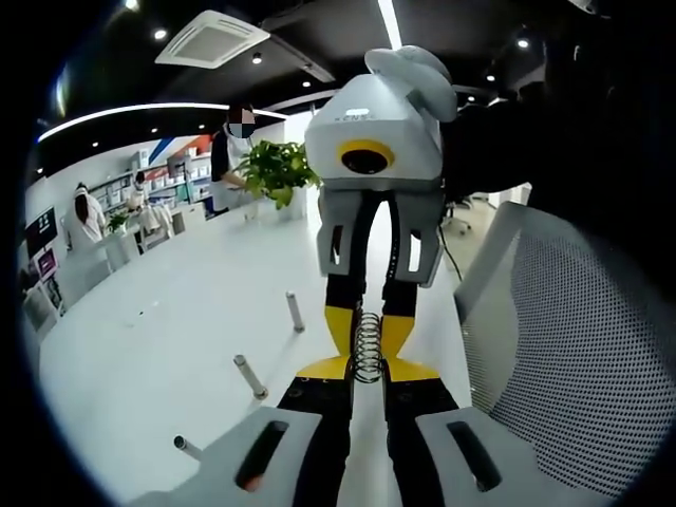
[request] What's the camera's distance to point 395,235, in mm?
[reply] I'd say 147 mm.
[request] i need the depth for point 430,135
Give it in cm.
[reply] Maybe 9.2 cm.
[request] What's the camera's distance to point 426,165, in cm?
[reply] That's 10.4 cm.
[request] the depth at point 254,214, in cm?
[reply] I'd say 85.1 cm.
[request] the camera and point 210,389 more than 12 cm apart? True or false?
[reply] true
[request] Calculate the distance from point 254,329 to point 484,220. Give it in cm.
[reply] Looks like 384.2 cm.
